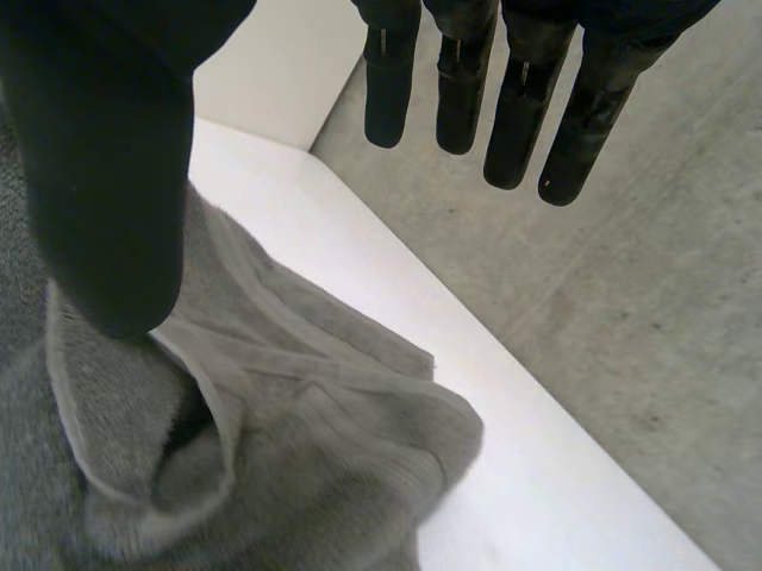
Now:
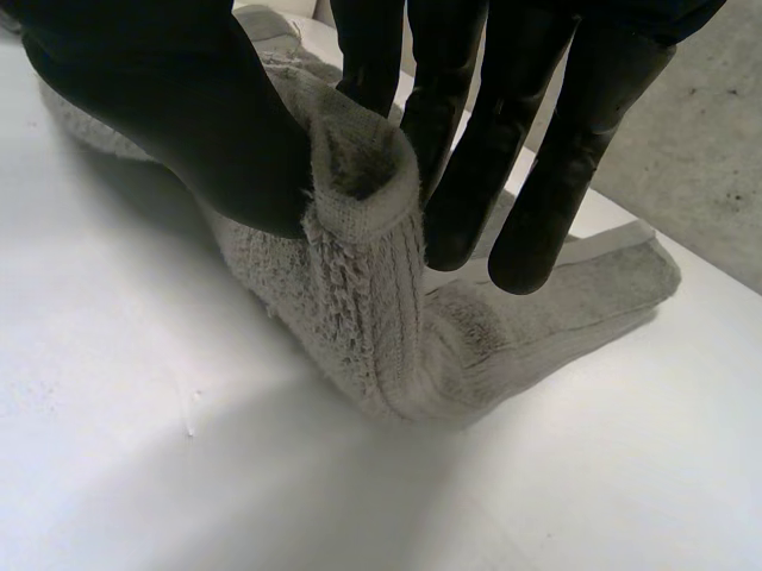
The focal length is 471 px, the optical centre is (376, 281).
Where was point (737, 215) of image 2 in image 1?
[652, 434]
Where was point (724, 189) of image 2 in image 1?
[643, 408]
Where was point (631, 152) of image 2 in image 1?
[569, 352]
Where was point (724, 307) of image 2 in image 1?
[632, 530]
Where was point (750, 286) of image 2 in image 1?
[659, 502]
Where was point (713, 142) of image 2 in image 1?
[638, 363]
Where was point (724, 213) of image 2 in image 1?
[642, 429]
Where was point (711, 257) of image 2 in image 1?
[627, 467]
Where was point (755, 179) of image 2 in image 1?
[669, 406]
